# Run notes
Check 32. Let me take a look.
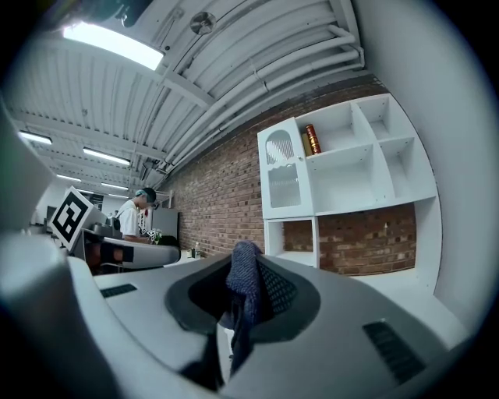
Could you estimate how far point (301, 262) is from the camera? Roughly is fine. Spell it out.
Fifty-six centimetres
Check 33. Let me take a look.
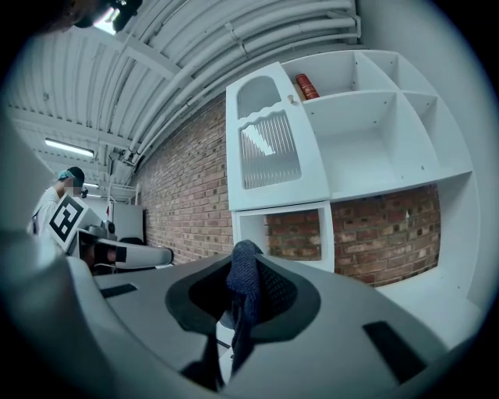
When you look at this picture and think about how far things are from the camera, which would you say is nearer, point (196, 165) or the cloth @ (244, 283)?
The cloth @ (244, 283)
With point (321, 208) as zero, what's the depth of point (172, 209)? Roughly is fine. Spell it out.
Eighty-nine centimetres
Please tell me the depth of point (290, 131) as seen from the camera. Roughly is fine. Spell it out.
Thirty-two centimetres
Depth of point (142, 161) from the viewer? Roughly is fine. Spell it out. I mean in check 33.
Two hundred sixteen centimetres
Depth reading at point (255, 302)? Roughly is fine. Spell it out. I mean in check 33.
Six centimetres
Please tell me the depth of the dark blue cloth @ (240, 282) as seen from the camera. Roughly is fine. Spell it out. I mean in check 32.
Seven centimetres
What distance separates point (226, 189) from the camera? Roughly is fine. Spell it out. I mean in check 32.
One hundred forty-five centimetres
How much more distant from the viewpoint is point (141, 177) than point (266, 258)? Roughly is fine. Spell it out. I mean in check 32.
Two hundred ninety-five centimetres
